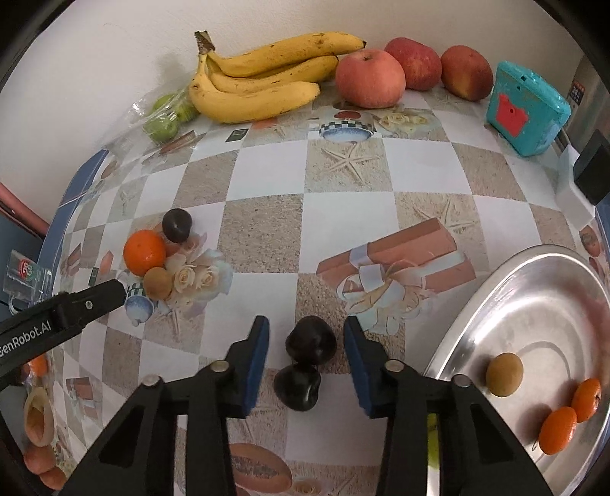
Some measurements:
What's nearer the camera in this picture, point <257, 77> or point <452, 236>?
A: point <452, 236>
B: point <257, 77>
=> A
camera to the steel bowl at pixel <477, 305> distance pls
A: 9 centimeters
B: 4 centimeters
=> A
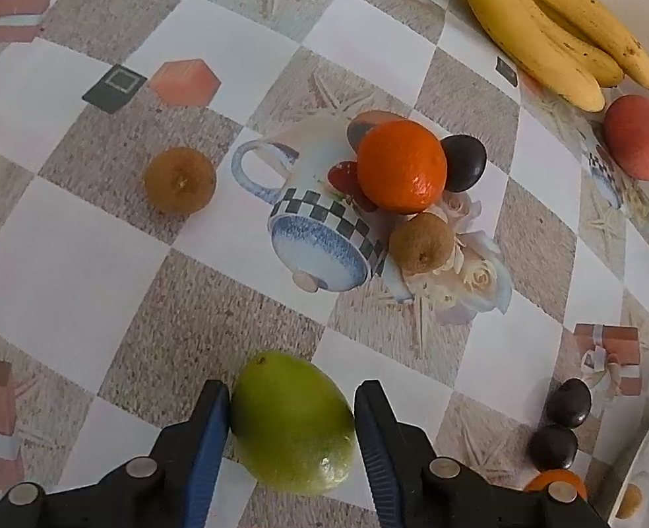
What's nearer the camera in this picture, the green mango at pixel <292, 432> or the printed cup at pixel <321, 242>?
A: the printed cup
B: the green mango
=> B
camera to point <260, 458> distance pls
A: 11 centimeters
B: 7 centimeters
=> A
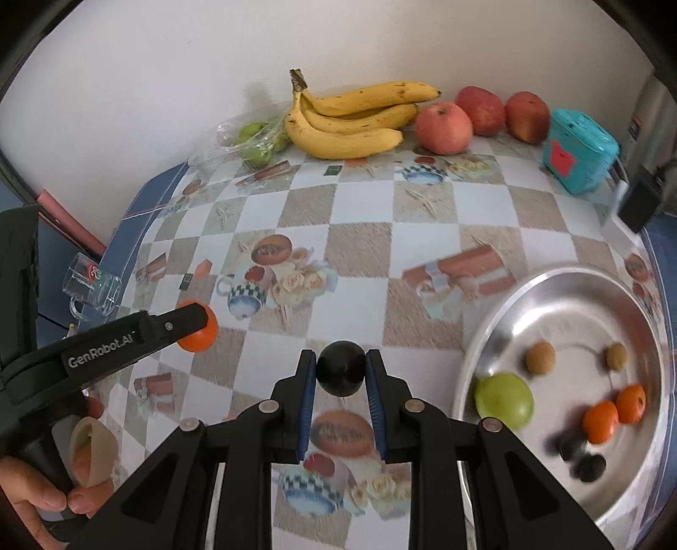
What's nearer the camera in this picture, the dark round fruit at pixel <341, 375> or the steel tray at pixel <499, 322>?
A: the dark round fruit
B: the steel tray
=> A
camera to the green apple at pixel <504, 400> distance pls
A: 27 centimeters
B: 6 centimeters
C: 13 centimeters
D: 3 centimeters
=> C
